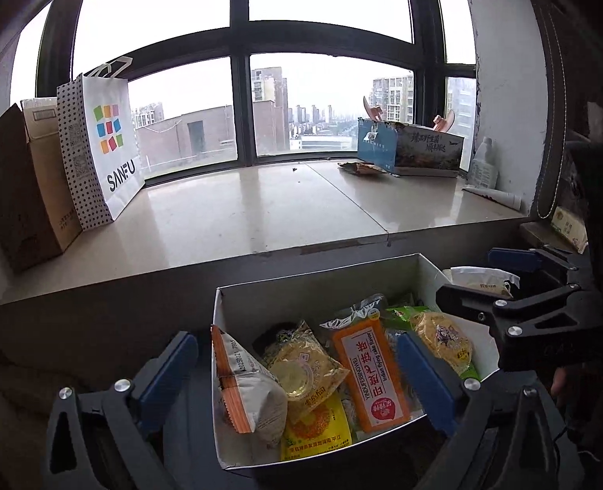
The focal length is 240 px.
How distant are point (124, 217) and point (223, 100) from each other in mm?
489

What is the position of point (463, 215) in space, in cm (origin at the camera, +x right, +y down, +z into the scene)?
(34.7, -7.0, 43.0)

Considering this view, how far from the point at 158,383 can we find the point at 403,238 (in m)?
0.38

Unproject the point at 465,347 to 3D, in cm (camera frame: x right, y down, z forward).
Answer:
(18.9, 11.2, 21.0)

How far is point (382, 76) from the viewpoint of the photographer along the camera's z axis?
73.4 centimetres

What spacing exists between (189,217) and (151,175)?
47.8cm

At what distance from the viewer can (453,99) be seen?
68.2cm

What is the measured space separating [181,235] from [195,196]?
0.663 ft

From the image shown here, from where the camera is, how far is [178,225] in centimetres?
40.5

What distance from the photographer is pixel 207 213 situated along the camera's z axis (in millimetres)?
442

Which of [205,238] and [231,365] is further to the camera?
[205,238]

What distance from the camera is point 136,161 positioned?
630 millimetres

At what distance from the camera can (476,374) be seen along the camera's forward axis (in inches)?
7.91

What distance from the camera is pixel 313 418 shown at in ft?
0.66

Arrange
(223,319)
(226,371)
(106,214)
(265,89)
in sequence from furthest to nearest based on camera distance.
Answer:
1. (265,89)
2. (106,214)
3. (223,319)
4. (226,371)

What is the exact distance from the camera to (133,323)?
30.8 centimetres

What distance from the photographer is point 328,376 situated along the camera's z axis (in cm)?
21.8

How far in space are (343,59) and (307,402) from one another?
38.12 inches

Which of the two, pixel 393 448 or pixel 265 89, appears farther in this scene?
pixel 265 89

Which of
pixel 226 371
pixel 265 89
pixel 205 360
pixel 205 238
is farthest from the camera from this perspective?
pixel 265 89

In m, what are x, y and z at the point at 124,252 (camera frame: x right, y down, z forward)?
(-0.303, 0.006, 0.333)

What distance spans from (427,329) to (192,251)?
32.4cm
